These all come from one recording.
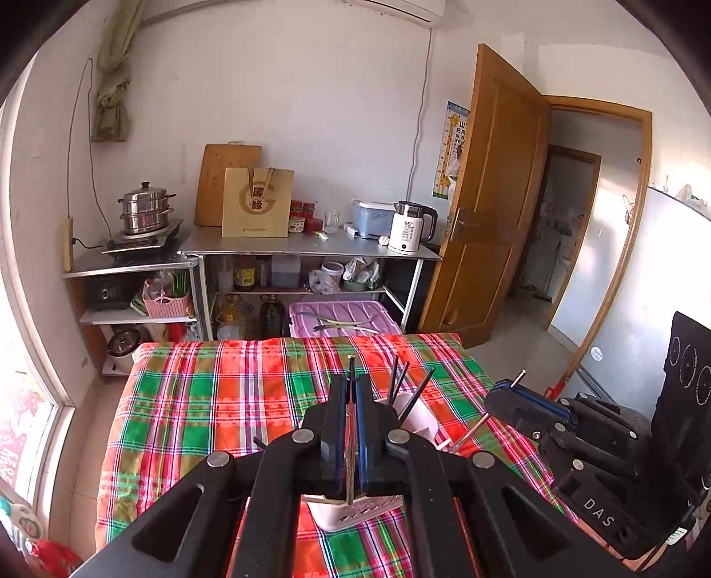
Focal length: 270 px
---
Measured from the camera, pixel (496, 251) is 1.49 m away.
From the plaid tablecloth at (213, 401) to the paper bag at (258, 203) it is 0.94 m.
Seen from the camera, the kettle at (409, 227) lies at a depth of 1.17 m.
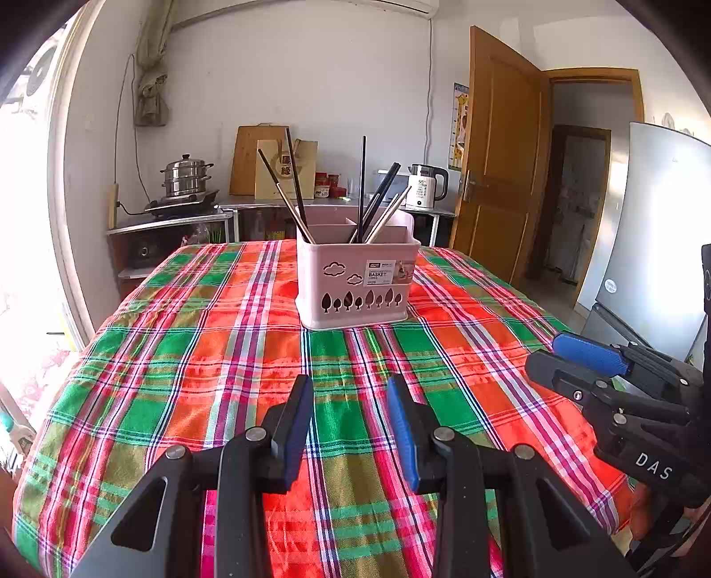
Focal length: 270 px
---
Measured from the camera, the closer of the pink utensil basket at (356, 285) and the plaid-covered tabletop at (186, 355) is the plaid-covered tabletop.
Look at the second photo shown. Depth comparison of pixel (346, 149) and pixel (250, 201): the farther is pixel (346, 149).
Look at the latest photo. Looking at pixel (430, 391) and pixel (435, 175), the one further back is pixel (435, 175).
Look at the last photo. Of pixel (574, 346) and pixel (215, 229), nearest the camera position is pixel (574, 346).
